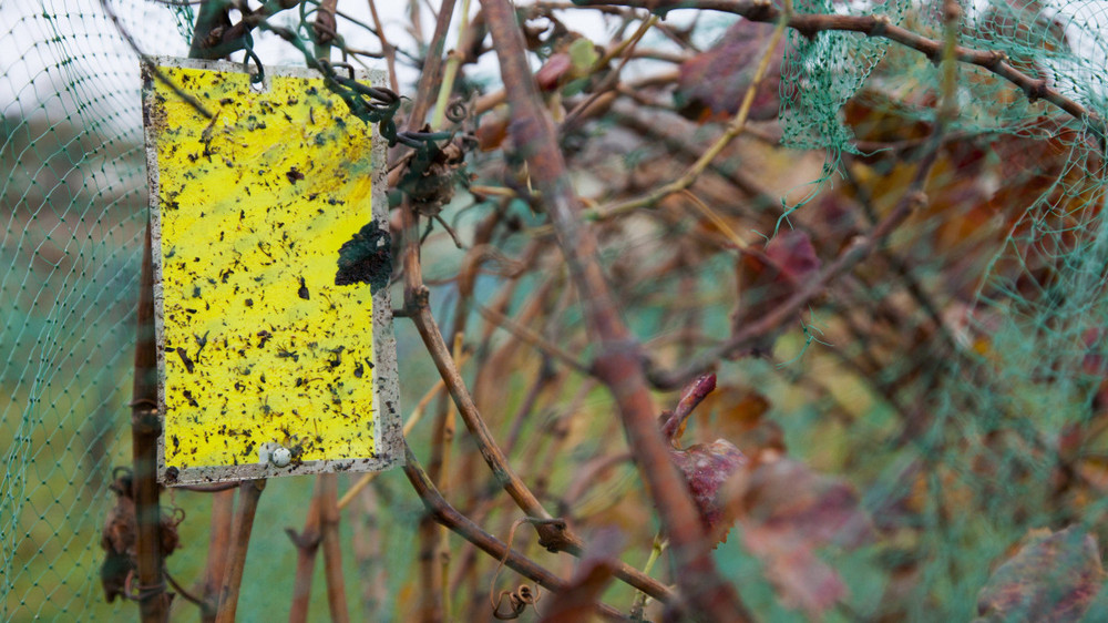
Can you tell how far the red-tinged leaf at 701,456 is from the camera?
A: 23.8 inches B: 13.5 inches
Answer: A
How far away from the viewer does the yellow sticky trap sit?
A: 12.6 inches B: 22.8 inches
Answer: B
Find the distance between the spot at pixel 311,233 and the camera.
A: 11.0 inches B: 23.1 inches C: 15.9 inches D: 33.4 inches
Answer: B
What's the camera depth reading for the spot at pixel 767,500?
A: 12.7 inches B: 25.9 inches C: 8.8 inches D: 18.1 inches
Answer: B
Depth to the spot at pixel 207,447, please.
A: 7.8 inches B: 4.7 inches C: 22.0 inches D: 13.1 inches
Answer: C
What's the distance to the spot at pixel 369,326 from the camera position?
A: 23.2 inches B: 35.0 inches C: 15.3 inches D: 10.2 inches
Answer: A
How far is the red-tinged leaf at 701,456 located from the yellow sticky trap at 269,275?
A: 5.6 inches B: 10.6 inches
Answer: B
